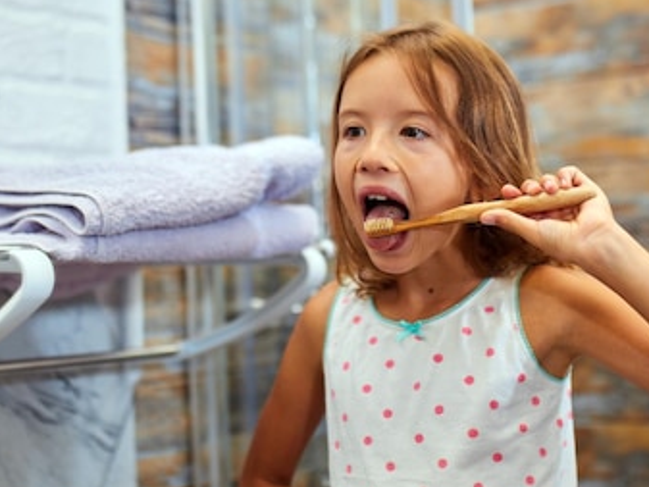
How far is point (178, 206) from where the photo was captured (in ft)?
3.74

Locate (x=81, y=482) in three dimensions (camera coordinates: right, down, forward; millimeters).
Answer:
(-257, 254, 1295)

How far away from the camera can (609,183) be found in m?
1.79

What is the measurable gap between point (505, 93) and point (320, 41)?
61 cm

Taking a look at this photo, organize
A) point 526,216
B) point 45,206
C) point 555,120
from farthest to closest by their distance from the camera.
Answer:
point 555,120 > point 45,206 > point 526,216

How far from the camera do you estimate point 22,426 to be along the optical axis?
4.00 ft

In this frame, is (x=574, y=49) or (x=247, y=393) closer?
(x=247, y=393)

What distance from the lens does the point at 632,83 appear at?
6.32ft

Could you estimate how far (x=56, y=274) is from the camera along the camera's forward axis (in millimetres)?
1227

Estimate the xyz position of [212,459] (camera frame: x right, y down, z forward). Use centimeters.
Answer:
(-13, 26, 145)

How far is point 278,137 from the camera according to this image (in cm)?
142

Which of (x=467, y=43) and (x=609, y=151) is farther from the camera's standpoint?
(x=609, y=151)

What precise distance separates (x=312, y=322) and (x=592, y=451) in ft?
2.02

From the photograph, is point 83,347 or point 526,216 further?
point 83,347

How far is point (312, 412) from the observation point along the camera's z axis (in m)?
1.09

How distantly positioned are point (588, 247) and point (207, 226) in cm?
47

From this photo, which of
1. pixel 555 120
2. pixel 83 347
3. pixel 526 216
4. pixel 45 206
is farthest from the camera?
pixel 555 120

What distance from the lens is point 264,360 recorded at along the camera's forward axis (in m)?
1.46

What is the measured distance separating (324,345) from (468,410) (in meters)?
0.18

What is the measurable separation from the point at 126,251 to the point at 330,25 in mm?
539

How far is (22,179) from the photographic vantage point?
112 centimetres

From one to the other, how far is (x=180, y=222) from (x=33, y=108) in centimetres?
30

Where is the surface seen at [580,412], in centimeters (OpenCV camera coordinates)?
(33, 22, 153)
